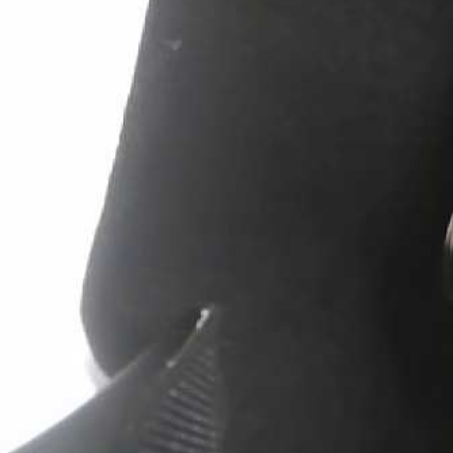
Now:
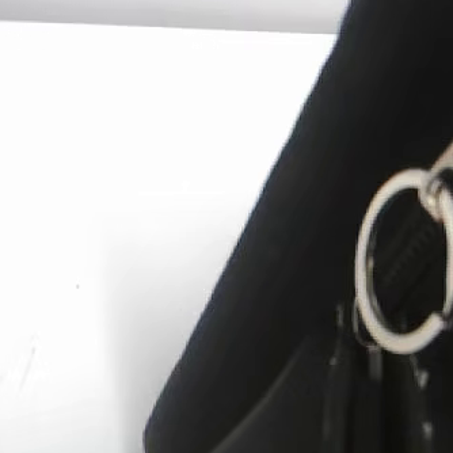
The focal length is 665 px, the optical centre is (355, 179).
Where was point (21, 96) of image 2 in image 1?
out of view
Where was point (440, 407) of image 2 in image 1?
on the gripper
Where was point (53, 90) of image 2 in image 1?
out of view
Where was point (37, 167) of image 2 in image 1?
out of view
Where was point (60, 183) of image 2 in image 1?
out of view
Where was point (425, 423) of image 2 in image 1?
on the gripper
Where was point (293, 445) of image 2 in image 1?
on the gripper
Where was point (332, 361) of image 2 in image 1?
on the gripper
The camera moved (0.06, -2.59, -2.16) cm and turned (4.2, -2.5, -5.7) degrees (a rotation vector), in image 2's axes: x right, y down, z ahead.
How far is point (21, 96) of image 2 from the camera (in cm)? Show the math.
Same point in image 1: out of view, so can't triangulate
Depth ≈ 27.9 cm
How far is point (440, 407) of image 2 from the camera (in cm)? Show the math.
Same point in image 1: it moves with the camera, so can't triangulate
Depth ≈ 8.6 cm
